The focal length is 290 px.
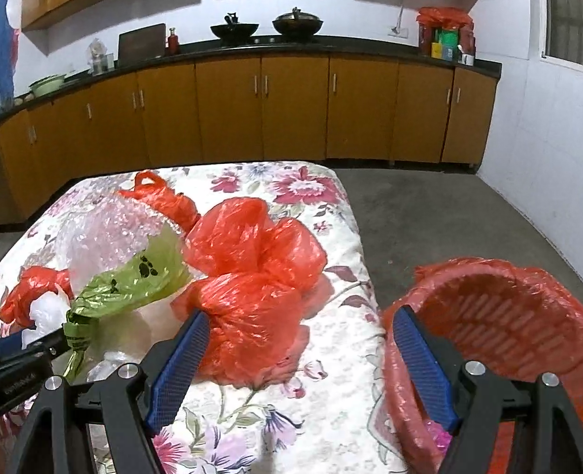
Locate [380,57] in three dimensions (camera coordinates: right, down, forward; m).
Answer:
(0.490, -1.010, 1.336)

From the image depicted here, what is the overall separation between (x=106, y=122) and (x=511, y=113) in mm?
2566

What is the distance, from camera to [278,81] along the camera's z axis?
142.6 centimetres

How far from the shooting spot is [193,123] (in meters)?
1.535

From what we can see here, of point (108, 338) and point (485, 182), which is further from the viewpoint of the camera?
point (485, 182)

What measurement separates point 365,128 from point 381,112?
5.40 inches

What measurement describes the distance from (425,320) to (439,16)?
2195 mm

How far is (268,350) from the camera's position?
18.5 cm

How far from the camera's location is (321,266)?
241 mm

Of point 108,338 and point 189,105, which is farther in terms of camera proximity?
point 189,105

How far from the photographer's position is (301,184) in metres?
0.447

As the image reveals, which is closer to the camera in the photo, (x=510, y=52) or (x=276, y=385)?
(x=276, y=385)

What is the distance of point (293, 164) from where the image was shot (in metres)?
0.501

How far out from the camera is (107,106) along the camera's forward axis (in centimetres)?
139.8

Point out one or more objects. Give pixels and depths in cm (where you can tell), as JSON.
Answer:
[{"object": "red-lined waste basket", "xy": [512, 329], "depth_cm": 27.5}, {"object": "white wall", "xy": [582, 165]}, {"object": "big red bag", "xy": [255, 282], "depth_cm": 20.9}]

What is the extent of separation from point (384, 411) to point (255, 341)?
101 mm

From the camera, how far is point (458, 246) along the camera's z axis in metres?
1.118

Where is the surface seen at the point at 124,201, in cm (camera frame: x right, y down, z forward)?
(-16.7, -3.5, 25.2)
